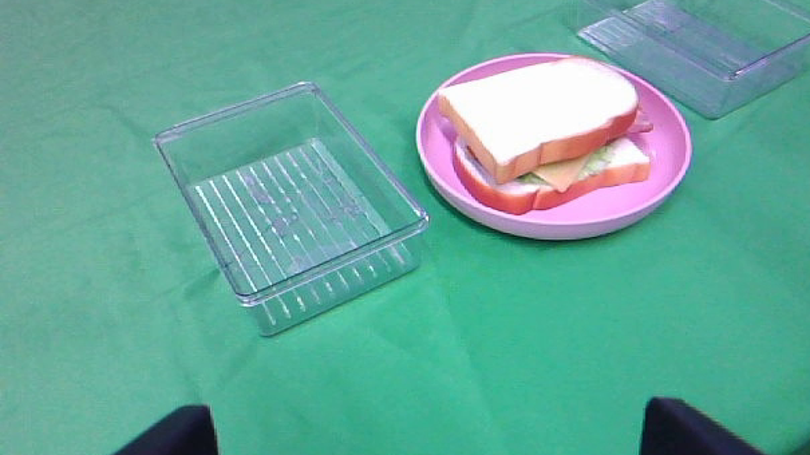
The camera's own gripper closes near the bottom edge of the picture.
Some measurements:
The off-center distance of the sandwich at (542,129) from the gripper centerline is 90 mm to the right.
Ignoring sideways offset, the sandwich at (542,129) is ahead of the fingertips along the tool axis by 383 mm.
